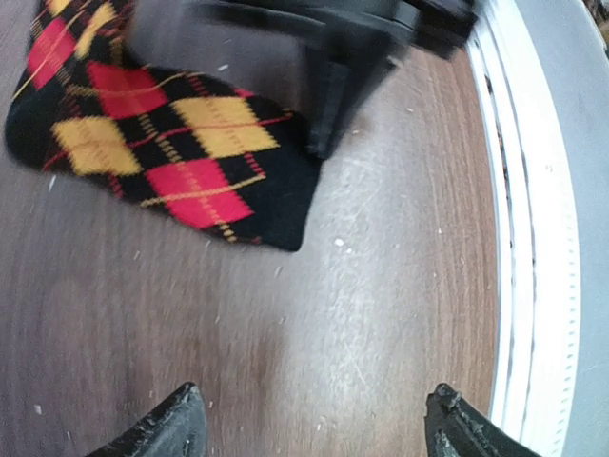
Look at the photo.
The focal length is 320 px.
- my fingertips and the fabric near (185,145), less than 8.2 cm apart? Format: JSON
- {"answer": false}
